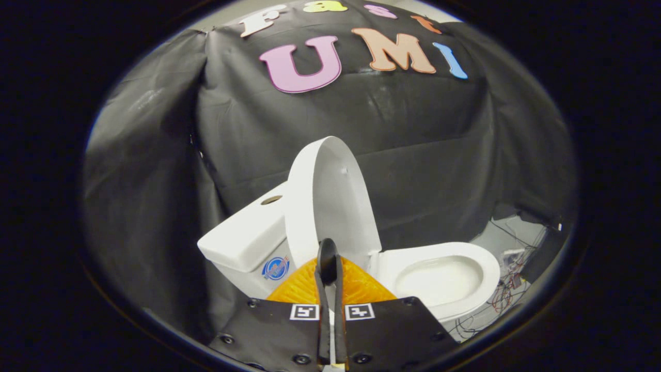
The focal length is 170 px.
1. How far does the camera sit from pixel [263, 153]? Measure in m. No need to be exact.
Approximately 0.57 m
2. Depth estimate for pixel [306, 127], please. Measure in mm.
Approximately 558 mm
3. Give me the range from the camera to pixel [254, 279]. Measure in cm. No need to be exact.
Approximately 17 cm
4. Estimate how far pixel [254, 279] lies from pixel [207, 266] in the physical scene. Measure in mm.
Approximately 373 mm
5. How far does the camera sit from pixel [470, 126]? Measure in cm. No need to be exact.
Approximately 59 cm
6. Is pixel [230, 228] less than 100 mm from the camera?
No
